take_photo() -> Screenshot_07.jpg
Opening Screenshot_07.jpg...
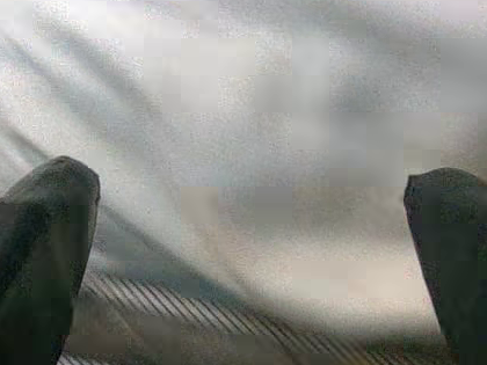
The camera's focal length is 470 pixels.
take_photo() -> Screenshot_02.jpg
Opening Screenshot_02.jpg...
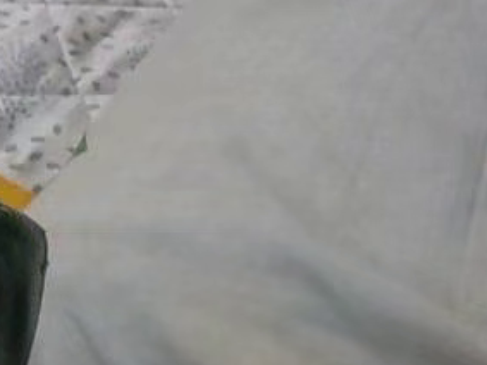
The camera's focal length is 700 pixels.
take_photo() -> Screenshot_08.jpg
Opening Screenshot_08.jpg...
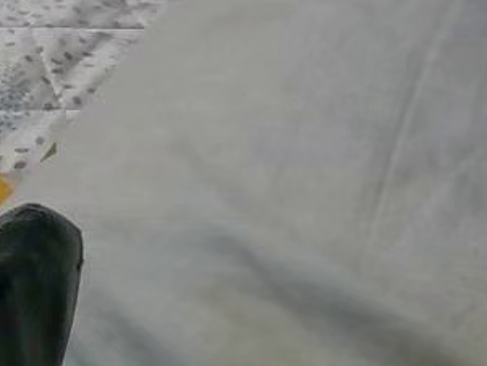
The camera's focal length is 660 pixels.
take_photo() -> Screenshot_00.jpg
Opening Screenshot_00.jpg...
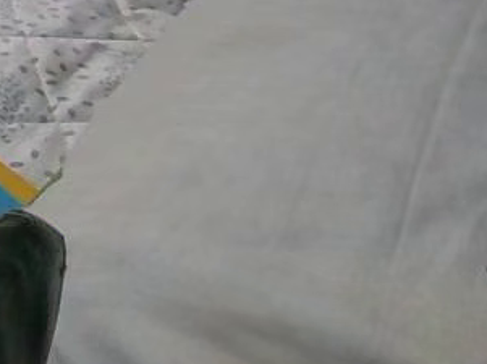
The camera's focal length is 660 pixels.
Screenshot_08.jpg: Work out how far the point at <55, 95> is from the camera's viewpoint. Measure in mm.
Depth: 465 mm.
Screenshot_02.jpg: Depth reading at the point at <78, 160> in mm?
About 259 mm from the camera.
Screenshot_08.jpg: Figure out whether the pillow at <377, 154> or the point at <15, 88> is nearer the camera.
Pretty sure it's the pillow at <377, 154>.
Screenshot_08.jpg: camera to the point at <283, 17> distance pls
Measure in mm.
Around 294 mm.
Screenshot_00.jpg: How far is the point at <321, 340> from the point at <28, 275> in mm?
Best guess: 114 mm.
